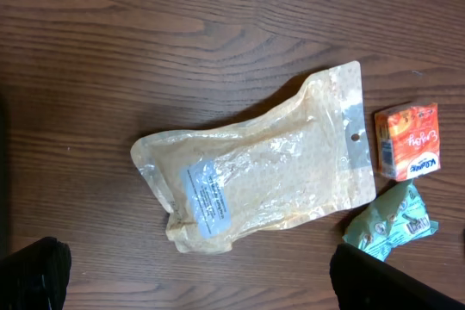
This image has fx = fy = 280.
(1) If the robot turns its camera a little to the right, does the teal packet located at 394,222 move toward the middle of the view? Return JSON.
Solution: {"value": "yes"}
(2) Suppose a fan blew on the small orange packet located at 407,127 from the side that faces the centre of the picture. Which way would it get pushed, right or left? Return JSON.
Solution: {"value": "right"}
(3) If the photo is cropped starting at the lower edge, would the small orange packet located at 407,127 be removed before the teal packet located at 394,222? Return JSON.
Solution: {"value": "no"}
